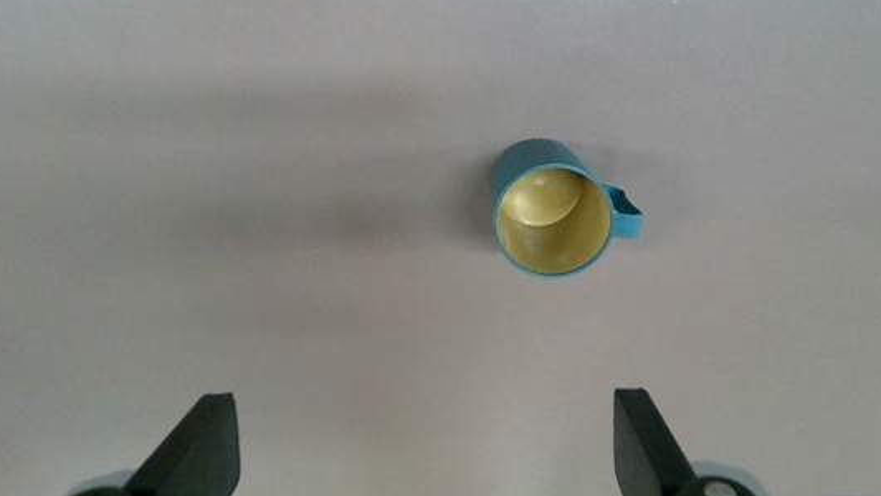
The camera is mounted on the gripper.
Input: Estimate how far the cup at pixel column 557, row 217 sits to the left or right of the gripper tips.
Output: 8.6 cm to the right
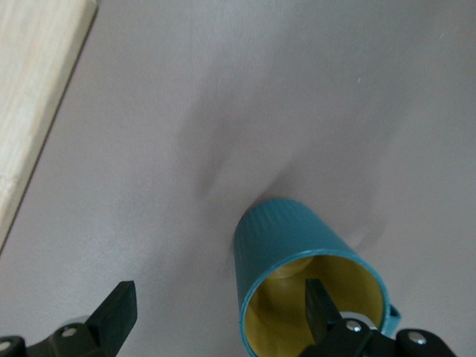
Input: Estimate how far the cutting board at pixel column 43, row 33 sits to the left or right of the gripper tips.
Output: 10.9 cm to the left
